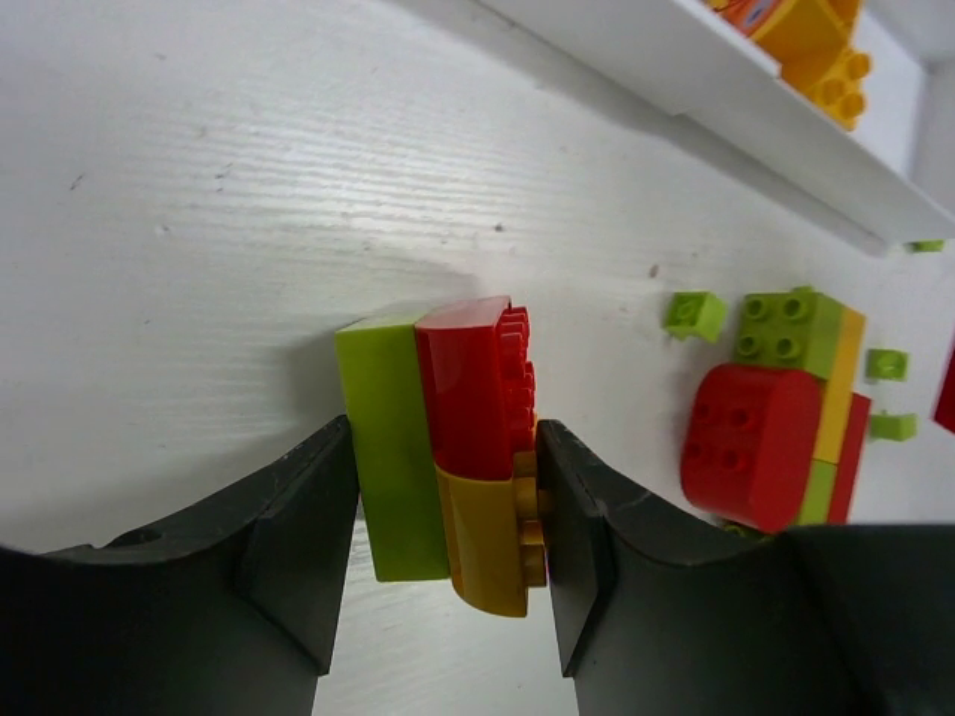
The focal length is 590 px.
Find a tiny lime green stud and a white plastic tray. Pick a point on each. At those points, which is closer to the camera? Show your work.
Tiny lime green stud: pixel (694, 313), depth: about 21.7 cm
White plastic tray: pixel (672, 60), depth: about 18.1 cm
Comparison: 18.1 < 21.7
Answer: white plastic tray
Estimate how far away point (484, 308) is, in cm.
14.2
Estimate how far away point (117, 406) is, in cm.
13.3
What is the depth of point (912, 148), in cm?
31.1
